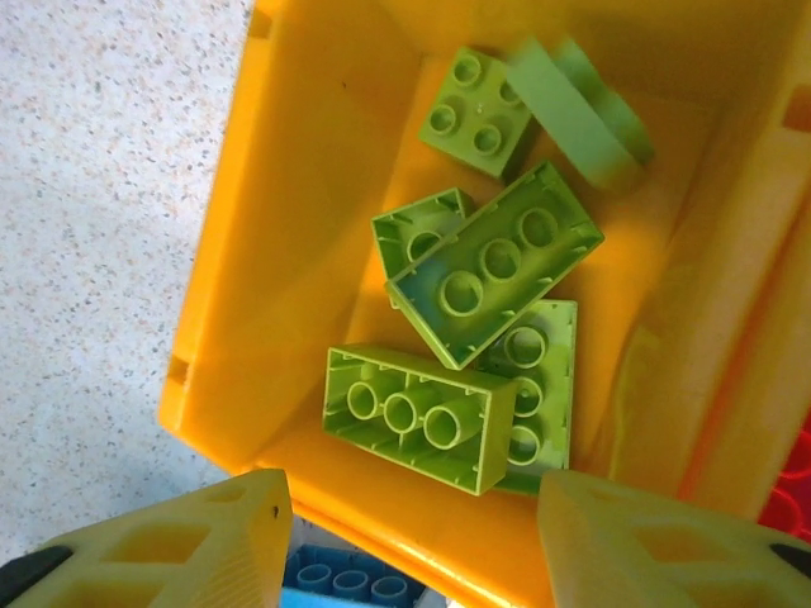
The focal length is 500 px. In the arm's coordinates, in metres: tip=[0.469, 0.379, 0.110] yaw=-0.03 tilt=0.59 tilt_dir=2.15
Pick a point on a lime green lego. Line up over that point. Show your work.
Lime green lego: pixel (435, 421)
Where the gripper would land: (481, 431)
Gap right in the image ≈ -0.016 m
Gap up in the image ≈ 0.002 m
Image right, in the arm's axes = (cos(yaw), sin(yaw)) = (cos(-0.03), sin(-0.03)) = (1.000, -0.030)
Image up, in the arm's axes = (-sin(yaw), cos(yaw)) = (0.030, 1.000)
Move = gap right · image right + gap up · image up = -0.016 · (1.000, -0.030) + 0.002 · (0.030, 1.000) = (-0.016, 0.002) m
New position = tip + move = (0.469, 0.379) + (-0.016, 0.002) = (0.453, 0.381) m
Length of the move = √((-0.016)² + 0.002²) = 0.016 m
Lined up already (within 0.02 m)? 0.016 < 0.02, so yes
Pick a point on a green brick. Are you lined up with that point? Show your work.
Green brick: pixel (479, 123)
Where the gripper would land: (481, 431)
Gap right in the image ≈ -0.002 m
Gap up in the image ≈ 0.094 m
Image right, in the arm's axes = (cos(yaw), sin(yaw)) = (cos(-0.03), sin(-0.03)) = (1.000, -0.030)
Image up, in the arm's axes = (-sin(yaw), cos(yaw)) = (0.030, 1.000)
Move = gap right · image right + gap up · image up = -0.002 · (1.000, -0.030) + 0.094 · (0.030, 1.000) = (0.001, 0.094) m
New position = tip + move = (0.469, 0.379) + (0.001, 0.094) = (0.470, 0.473) m
Length of the move = √(0.001² + 0.094²) = 0.094 m
Lined up (within 0.02 m)? 0.094 ≥ 0.02, so no
